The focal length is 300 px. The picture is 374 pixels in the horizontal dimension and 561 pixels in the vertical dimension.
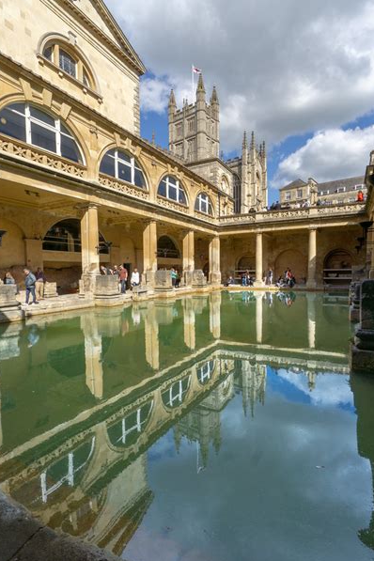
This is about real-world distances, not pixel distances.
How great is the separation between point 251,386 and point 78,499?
2.51 m

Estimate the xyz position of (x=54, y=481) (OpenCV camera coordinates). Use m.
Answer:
(-1.00, 1.53, 2.22)

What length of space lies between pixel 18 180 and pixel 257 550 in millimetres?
12418

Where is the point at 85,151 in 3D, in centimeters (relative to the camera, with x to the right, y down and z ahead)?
(-464, -587, 1382)

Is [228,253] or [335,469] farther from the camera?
[228,253]

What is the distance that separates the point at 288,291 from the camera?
20.3m

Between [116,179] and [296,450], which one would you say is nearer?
[296,450]

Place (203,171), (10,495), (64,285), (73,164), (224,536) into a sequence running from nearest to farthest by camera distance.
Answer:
(224,536) → (10,495) → (73,164) → (64,285) → (203,171)

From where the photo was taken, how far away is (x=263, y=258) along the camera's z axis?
83.2 ft

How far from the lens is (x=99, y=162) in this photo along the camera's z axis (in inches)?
570

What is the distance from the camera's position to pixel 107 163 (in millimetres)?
15282

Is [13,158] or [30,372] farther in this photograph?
[13,158]

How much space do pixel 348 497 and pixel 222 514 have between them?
878 millimetres

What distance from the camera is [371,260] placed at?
13.9 meters

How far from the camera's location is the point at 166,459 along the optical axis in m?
2.46

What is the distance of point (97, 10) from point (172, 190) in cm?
1022

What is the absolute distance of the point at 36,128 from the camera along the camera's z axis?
1208 cm

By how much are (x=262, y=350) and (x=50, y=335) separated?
495cm

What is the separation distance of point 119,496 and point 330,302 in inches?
548

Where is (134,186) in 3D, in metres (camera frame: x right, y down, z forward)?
(-2.86, -5.17, 16.58)

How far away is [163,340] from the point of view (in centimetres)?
650

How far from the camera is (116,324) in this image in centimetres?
848

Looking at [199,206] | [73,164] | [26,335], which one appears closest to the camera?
[26,335]
